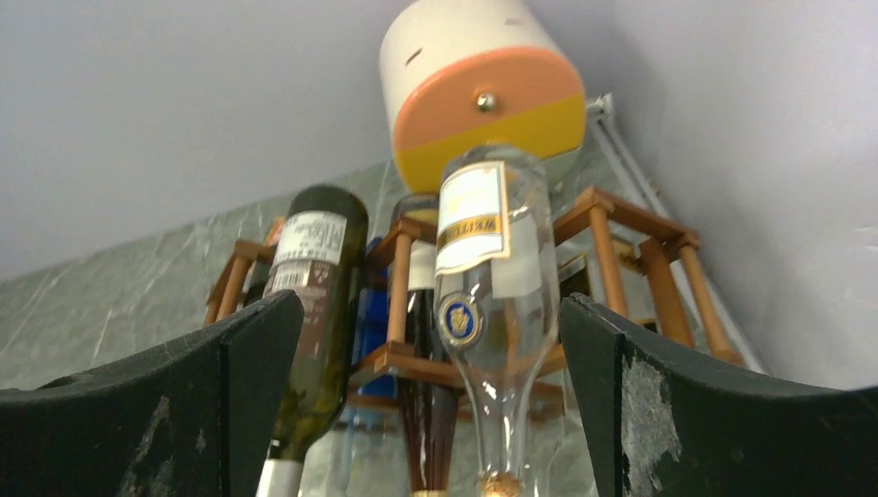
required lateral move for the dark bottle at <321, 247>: Left.
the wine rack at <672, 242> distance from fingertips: 32 cm.
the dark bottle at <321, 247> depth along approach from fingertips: 15 cm.
